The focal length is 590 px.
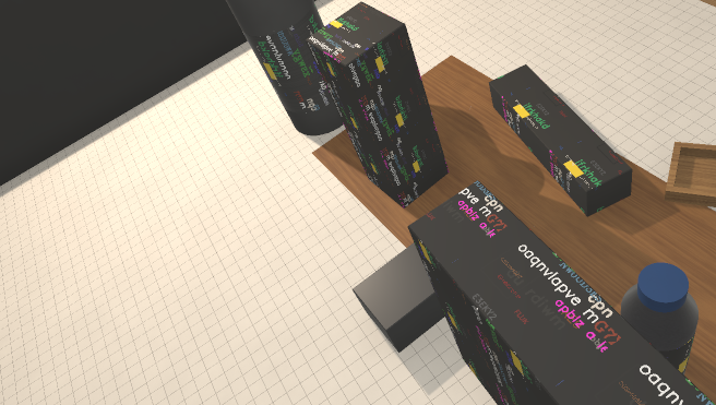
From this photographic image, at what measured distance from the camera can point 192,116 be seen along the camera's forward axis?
0.878 m

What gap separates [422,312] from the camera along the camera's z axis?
1.708ft

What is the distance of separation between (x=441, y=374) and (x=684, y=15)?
525mm

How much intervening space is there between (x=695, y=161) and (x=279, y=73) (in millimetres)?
452

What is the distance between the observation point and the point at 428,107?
58.2 centimetres

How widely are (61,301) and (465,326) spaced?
1.751 ft

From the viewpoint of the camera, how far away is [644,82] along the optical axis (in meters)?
0.649

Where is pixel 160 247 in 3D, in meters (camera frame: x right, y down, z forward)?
(-0.235, 0.054, 0.725)

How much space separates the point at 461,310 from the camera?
369 millimetres

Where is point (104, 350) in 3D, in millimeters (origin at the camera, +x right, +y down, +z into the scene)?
(-271, 159, 651)

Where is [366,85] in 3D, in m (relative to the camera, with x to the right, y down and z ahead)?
(0.007, -0.102, 0.523)

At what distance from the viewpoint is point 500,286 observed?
1.054 feet

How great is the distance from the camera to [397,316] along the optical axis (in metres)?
0.510

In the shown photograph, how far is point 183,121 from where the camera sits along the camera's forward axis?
0.877 metres

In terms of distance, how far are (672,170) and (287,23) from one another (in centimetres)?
41.9

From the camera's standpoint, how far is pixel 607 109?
2.103 feet

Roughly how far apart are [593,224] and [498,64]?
0.273 metres
